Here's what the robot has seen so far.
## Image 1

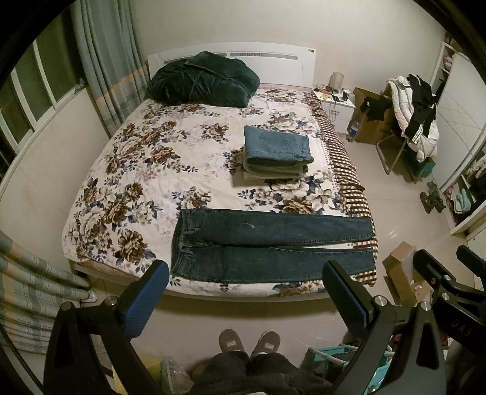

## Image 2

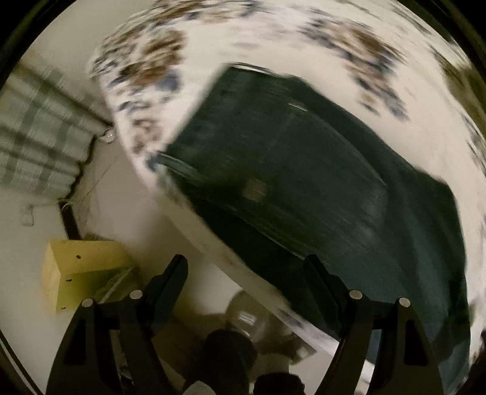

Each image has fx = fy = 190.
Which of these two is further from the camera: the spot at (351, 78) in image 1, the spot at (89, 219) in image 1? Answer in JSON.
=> {"result": "spot at (351, 78) in image 1"}
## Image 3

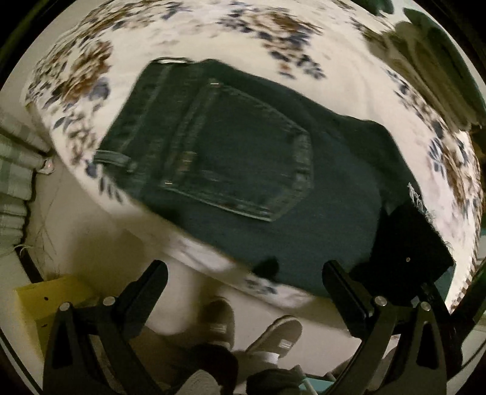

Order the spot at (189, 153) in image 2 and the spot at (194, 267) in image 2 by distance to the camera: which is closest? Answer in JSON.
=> {"result": "spot at (189, 153) in image 2"}
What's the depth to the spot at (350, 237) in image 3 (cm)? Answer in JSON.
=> {"result_cm": 16.3}
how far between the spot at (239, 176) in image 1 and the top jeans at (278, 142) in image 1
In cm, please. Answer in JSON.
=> {"result_cm": 26.1}
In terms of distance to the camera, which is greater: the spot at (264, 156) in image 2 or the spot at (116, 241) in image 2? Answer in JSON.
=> {"result": "spot at (116, 241) in image 2"}
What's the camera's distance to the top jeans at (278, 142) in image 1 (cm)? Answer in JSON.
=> {"result_cm": 82.4}
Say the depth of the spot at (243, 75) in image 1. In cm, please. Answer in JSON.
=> {"result_cm": 131.3}
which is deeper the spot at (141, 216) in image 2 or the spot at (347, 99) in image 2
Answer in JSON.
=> {"result": "spot at (141, 216) in image 2"}
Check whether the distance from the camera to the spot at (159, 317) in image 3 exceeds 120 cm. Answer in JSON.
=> {"result": false}
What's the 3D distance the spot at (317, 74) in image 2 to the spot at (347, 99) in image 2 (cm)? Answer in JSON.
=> {"result_cm": 4.5}
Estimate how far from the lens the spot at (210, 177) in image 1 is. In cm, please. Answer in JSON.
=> {"result_cm": 93.0}
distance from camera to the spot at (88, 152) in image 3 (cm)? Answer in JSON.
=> {"result_cm": 16.3}
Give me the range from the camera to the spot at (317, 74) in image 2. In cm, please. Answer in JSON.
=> {"result_cm": 15.8}
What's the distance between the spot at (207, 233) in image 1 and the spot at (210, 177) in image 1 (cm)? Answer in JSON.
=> {"result_cm": 31.0}
